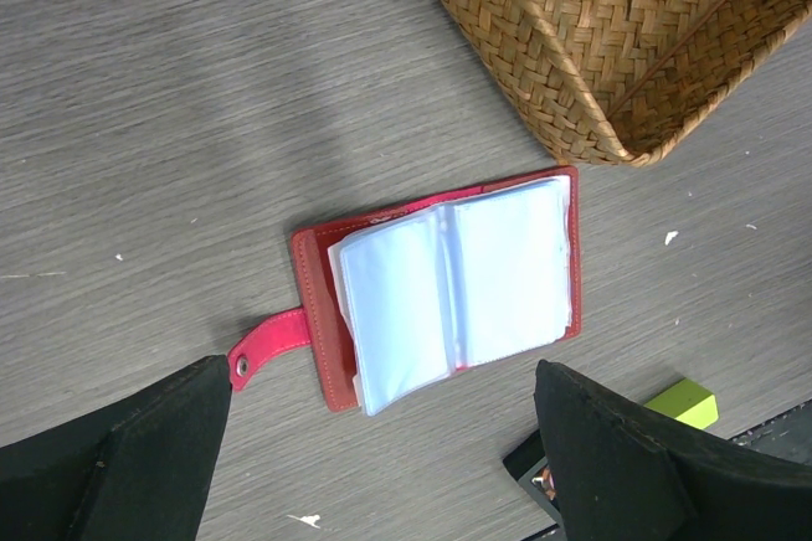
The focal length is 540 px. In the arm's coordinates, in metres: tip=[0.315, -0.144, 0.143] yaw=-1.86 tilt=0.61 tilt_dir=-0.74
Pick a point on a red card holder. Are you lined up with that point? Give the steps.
Red card holder: at (307, 325)
Where the gripper would land if lowered vertically: (309, 260)
Error right in the image ≈ -0.001 m
Error up in the image ≈ -0.038 m
Image right, in the arm's axes = (cos(yaw), sin(yaw)) = (cos(-1.86), sin(-1.86)) = (-0.285, -0.958)
Image up, in the arm's axes = (-sin(yaw), cos(yaw)) = (0.958, -0.285)
Move = error right · image right + error up · image up = -0.001 · (-0.285, -0.958) + (-0.038) · (0.958, -0.285) = (-0.036, 0.012) m
Target = tip + move = (0.315, -0.144) + (-0.036, 0.012) = (0.279, -0.132) m
Distance to move = √((-0.036)² + 0.012²) = 0.038 m
Lined up (within 0.02 m)? 0.038 ≥ 0.02, so no
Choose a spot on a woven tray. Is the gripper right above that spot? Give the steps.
Woven tray: at (615, 68)
Where the gripper would land if lowered vertically: (309, 260)
Error right in the image ≈ 0.163 m
Error up in the image ≈ 0.089 m
Image right, in the arm's axes = (cos(yaw), sin(yaw)) = (cos(-1.86), sin(-1.86)) = (-0.285, -0.958)
Image up, in the arm's axes = (-sin(yaw), cos(yaw)) = (0.958, -0.285)
Move = error right · image right + error up · image up = 0.163 · (-0.285, -0.958) + 0.089 · (0.958, -0.285) = (0.039, -0.182) m
Target = tip + move = (0.315, -0.144) + (0.039, -0.182) = (0.354, -0.326) m
Distance to move = √(0.039² + (-0.182)²) = 0.186 m
Lined up (within 0.02 m)? 0.186 ≥ 0.02, so no
